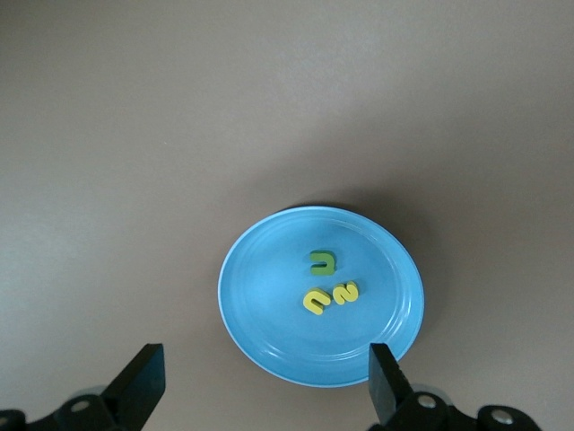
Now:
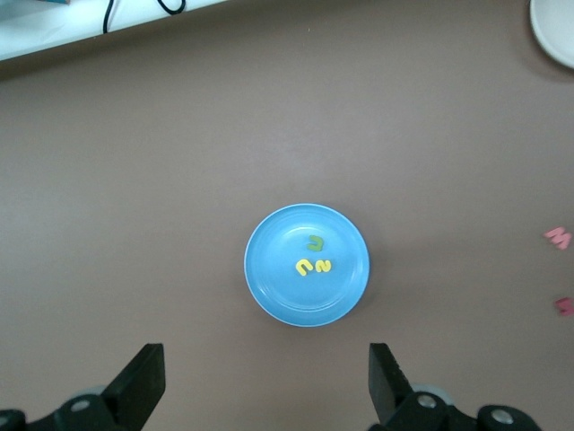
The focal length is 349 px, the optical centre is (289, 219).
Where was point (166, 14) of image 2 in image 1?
out of view
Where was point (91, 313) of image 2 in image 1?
hidden
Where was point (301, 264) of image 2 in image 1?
[311, 299]
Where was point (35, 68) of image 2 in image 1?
out of view
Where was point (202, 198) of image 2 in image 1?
[131, 234]
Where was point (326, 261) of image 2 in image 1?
[349, 285]
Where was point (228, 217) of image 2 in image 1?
[179, 252]
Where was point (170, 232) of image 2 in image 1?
[109, 290]
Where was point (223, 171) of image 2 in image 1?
[145, 183]
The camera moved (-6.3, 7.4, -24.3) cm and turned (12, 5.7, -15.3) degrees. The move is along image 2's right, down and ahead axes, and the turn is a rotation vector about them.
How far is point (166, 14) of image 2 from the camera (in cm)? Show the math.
Same point in image 1: out of view, so can't triangulate
Depth by eye ≈ 56.3 cm
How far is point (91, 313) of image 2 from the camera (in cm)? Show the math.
Same point in image 1: hidden, so can't triangulate
Depth by eye ≈ 61.6 cm
